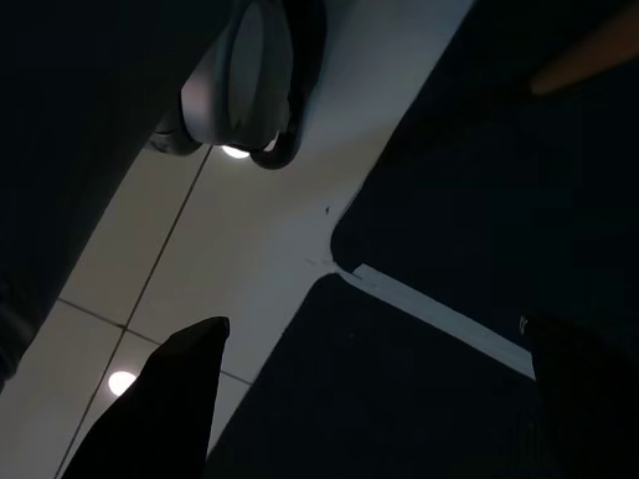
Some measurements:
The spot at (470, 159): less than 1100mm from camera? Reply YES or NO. YES
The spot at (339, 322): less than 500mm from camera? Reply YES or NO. NO
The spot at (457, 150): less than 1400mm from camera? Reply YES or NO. YES
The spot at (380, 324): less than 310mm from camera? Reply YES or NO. NO
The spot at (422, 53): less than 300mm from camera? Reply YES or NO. NO
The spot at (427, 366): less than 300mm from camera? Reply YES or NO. NO
